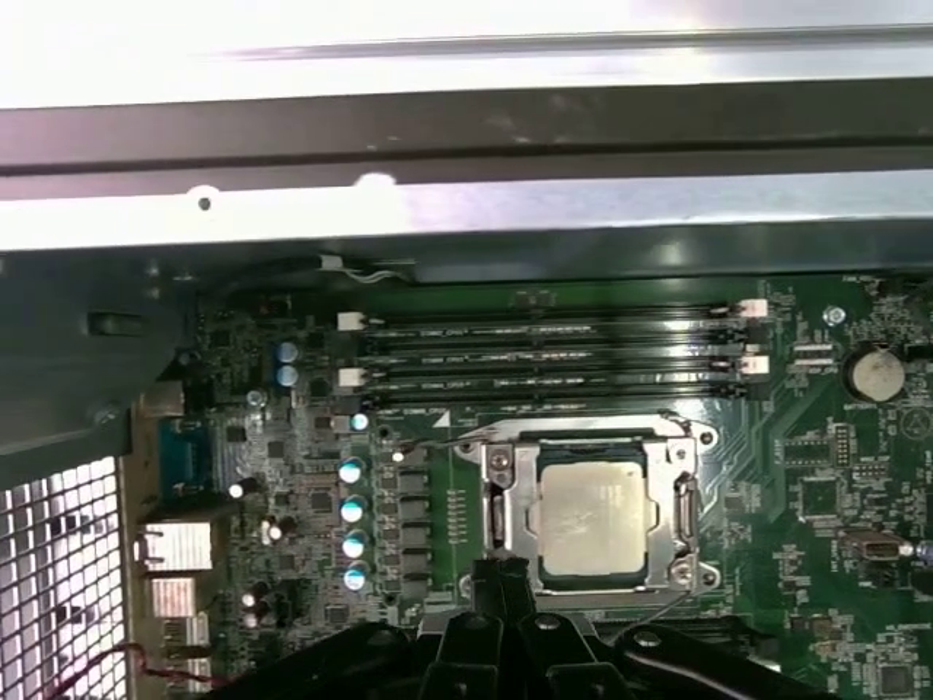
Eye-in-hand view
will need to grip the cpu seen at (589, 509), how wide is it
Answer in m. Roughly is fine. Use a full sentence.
The breadth of the cpu seen at (589, 509) is about 0.04 metres.
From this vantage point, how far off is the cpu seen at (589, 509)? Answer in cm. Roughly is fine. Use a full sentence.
Relative to the camera, the cpu seen at (589, 509) sits at a depth of 22 centimetres.
